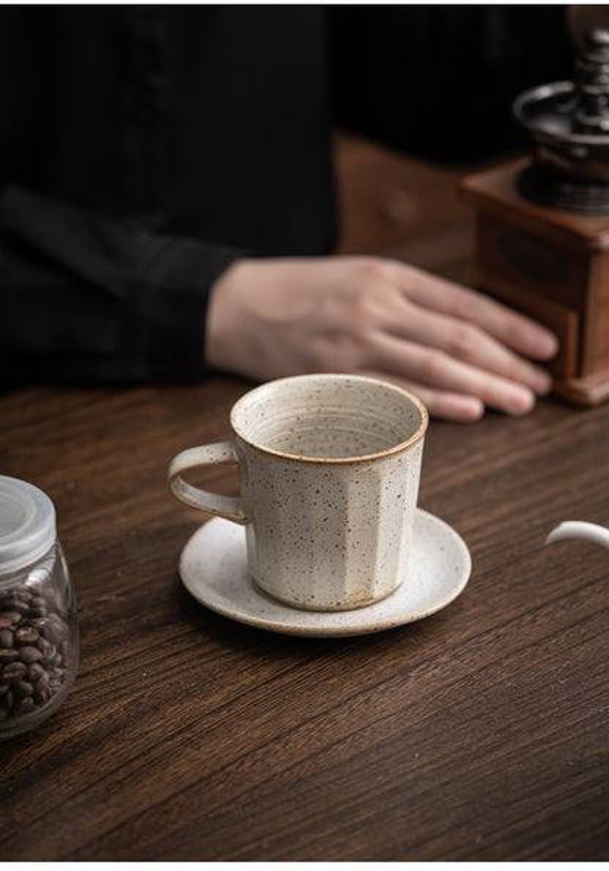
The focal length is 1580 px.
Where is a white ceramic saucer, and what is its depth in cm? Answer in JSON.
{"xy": [262, 612], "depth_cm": 68.6}
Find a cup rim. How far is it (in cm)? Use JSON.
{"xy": [333, 458], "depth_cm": 67.8}
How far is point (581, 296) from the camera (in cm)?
89.1
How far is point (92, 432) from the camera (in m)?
0.877
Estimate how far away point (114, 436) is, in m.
0.871
